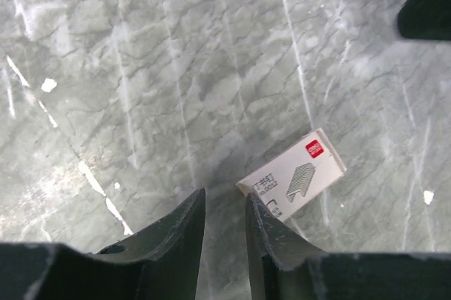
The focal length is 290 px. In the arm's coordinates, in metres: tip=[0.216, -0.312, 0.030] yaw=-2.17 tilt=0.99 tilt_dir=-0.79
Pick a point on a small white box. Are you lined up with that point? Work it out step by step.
Small white box: pixel (292, 179)
Where the gripper would land if lowered straight down: (218, 196)
Offset right in the image ≈ 0.037 m
Offset up in the image ≈ 0.010 m
Image right, in the arm's axes = (cos(yaw), sin(yaw)) = (cos(-2.17), sin(-2.17)) = (-0.564, -0.826)
Image up, in the arm's axes = (-sin(yaw), cos(yaw)) = (0.826, -0.564)
Move = offset right × image right + offset up × image up = 0.037 × (-0.564, -0.826) + 0.010 × (0.826, -0.564) = (-0.013, -0.036) m
New position = tip + move = (0.216, -0.312) + (-0.013, -0.036) = (0.203, -0.348) m
Length of the move = √((-0.013)² + (-0.036)²) = 0.038 m
Lined up (within 0.02 m)? 0.038 ≥ 0.02, so no
